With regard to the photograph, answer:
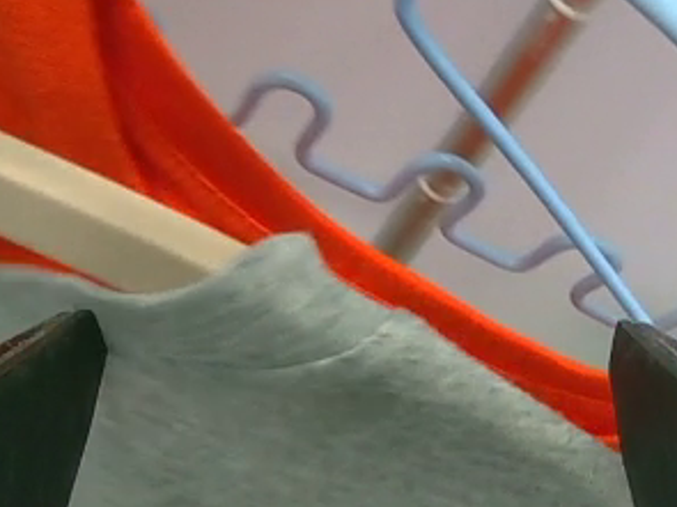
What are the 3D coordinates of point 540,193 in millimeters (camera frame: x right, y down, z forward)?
(134, -40, 588)

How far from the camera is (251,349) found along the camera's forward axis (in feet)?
0.45

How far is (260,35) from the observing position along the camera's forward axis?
0.53 m

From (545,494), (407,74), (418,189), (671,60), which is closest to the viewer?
(545,494)

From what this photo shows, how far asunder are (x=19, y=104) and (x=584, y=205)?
449 millimetres

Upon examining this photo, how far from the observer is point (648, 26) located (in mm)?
474

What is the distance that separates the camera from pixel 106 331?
148 millimetres

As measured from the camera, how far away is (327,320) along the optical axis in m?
0.13

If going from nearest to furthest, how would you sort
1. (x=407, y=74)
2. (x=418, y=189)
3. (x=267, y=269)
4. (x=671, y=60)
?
1. (x=267, y=269)
2. (x=418, y=189)
3. (x=671, y=60)
4. (x=407, y=74)

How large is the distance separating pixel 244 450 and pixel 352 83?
0.41 meters

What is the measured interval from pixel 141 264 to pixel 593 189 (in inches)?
19.27

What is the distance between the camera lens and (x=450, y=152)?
0.40m

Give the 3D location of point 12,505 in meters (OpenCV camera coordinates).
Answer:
(-0.042, 0.032, 0.118)

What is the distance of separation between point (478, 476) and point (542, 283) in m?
0.53

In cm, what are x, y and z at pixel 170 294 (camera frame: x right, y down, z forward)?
(-2.4, 0.6, 13.0)

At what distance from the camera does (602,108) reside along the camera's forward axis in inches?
20.61

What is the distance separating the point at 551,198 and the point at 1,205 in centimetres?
49.8

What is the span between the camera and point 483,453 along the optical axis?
14.5 centimetres

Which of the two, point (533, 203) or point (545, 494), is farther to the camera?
point (533, 203)

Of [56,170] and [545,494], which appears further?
[545,494]

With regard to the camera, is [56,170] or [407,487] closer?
[56,170]

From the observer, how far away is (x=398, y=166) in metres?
0.60

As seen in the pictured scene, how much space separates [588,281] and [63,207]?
56.3 cm
